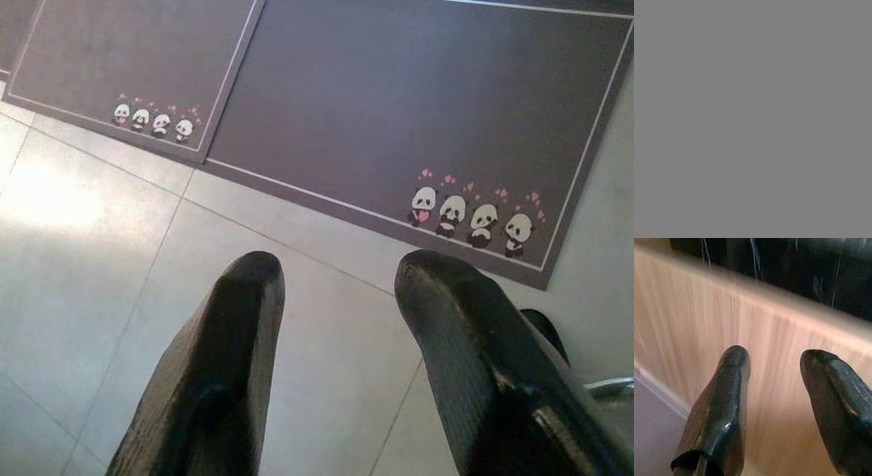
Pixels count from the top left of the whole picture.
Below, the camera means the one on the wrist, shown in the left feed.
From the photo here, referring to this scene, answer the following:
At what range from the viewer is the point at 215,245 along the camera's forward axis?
2.556 ft

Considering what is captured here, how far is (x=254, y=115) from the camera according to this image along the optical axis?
0.788 m

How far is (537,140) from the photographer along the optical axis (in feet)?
2.000

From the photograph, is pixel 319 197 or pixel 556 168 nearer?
pixel 556 168

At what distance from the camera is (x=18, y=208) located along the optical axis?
3.304 feet

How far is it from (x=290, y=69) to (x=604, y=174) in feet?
1.847

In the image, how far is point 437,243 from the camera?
0.635m

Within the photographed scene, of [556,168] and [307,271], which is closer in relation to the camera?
[556,168]

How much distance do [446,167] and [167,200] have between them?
0.554m

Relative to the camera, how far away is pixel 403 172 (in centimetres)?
66.9

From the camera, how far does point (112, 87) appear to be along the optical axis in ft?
3.091

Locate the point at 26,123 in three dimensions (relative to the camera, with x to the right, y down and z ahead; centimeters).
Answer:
(-77.7, -30.3, 105.8)

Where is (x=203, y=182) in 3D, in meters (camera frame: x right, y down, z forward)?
(-0.235, -0.110, 0.810)

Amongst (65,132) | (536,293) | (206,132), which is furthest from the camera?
(65,132)

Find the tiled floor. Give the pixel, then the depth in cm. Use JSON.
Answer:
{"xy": [90, 258], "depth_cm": 88.8}

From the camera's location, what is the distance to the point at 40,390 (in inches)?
34.96

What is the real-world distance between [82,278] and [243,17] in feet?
2.184

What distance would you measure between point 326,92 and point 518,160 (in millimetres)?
354
